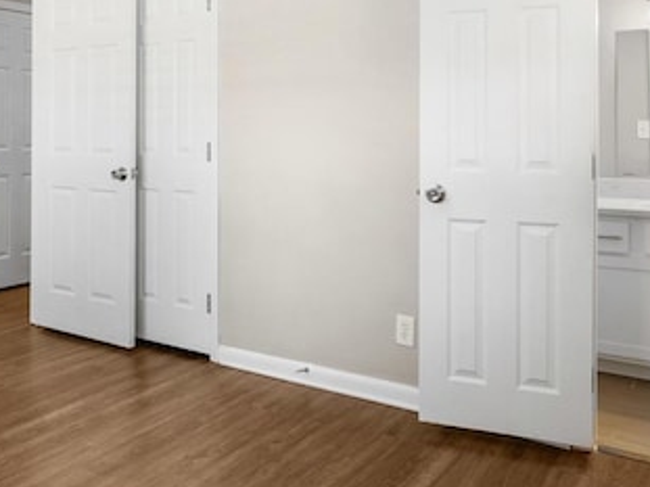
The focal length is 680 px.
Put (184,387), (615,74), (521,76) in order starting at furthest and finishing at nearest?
(615,74) → (184,387) → (521,76)

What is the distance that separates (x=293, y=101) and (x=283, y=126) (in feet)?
0.45

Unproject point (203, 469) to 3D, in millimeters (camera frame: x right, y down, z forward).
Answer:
(-442, 799, 2505)

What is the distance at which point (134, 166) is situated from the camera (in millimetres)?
3795

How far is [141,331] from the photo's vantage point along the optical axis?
396 cm

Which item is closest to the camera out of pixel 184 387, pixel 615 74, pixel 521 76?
pixel 521 76

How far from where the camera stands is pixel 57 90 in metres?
4.01

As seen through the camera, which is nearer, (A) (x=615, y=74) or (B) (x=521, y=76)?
(B) (x=521, y=76)

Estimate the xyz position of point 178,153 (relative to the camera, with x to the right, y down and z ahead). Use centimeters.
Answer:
(-83, -51, 373)

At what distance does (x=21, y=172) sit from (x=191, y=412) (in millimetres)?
3176

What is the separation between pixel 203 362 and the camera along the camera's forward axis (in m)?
3.67

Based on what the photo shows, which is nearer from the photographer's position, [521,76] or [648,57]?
[521,76]

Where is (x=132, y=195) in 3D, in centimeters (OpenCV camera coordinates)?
(-110, -28, 379)

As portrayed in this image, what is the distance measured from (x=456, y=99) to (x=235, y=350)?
5.79ft

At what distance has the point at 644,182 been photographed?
154 inches

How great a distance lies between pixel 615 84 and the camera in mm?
3974

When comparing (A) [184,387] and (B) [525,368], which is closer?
(B) [525,368]

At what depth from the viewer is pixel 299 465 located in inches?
101

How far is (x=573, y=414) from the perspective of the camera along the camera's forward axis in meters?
2.71

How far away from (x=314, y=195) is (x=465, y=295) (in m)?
0.90

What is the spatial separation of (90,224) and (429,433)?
7.42ft

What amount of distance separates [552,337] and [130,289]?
2.26 m

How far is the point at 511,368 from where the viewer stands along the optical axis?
278 centimetres
